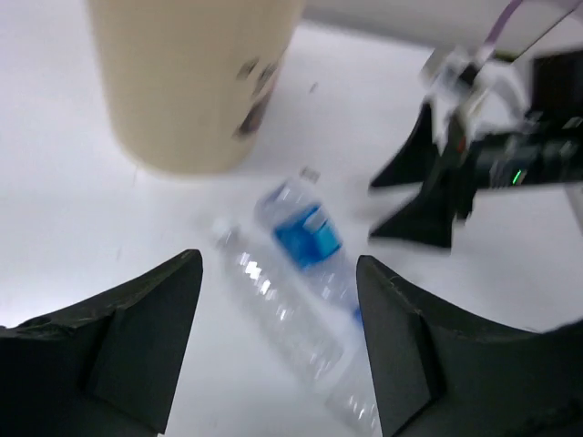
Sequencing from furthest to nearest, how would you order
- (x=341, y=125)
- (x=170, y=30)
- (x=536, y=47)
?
(x=536, y=47) > (x=341, y=125) > (x=170, y=30)

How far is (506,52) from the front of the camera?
2.650 feet

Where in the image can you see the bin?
(191, 82)

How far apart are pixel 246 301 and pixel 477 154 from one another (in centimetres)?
29.5

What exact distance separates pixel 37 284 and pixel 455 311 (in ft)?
1.378

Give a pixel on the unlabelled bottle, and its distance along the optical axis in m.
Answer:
[282,309], 0.444 m

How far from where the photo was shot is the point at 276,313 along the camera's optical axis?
44.0cm

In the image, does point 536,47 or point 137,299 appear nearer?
point 137,299

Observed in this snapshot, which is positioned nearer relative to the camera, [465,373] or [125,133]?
[465,373]

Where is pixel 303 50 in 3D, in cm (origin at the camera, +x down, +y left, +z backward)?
(-30.0, -2.1, -62.2)

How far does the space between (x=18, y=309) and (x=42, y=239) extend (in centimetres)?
7.6

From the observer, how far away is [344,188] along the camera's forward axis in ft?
1.776

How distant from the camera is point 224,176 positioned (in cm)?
48.6

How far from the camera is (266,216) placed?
0.484 meters

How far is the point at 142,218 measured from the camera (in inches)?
16.95

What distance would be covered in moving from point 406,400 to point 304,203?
0.430 metres

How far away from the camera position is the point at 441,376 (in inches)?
2.58

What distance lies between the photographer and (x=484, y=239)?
1.949 feet

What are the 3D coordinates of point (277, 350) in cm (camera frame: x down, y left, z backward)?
(15.2, 1.7, -42.5)
